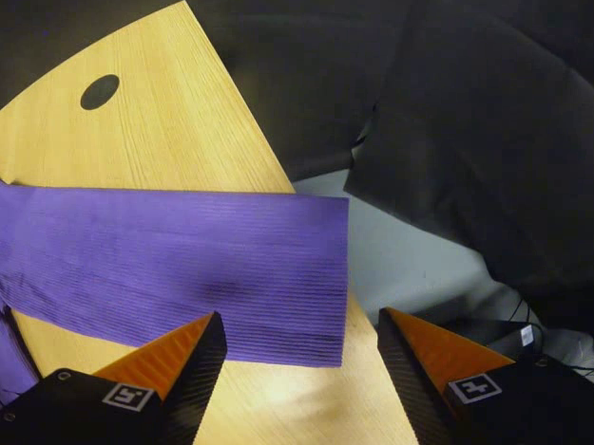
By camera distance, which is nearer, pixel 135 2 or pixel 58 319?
pixel 58 319

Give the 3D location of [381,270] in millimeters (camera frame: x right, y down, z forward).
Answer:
(296, 197, 1034)

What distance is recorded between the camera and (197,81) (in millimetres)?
256

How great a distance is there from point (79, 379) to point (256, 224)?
0.534ft

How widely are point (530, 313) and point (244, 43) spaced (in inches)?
49.40

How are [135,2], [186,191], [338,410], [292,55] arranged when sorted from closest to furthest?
[338,410] < [186,191] < [135,2] < [292,55]

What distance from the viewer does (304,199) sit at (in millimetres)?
217

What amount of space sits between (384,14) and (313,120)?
14.05 inches

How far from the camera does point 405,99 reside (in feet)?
1.840

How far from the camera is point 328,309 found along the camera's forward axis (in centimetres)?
19.5

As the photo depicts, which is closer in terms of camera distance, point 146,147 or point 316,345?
point 316,345

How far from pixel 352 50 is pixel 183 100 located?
35.0cm

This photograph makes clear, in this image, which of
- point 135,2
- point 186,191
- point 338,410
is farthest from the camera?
point 135,2

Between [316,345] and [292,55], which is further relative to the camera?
[292,55]

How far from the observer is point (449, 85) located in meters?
0.458

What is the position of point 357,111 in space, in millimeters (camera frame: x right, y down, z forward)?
(145, -293, 662)

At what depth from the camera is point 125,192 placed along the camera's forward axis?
22.5 centimetres

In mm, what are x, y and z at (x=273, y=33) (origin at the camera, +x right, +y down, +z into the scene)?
(-37, -337, 395)

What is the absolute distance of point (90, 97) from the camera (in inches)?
10.31

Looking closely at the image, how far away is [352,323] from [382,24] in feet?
1.573

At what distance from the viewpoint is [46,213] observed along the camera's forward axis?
0.226 meters

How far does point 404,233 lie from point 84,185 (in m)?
1.023

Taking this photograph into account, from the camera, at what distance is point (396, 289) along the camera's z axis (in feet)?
3.313
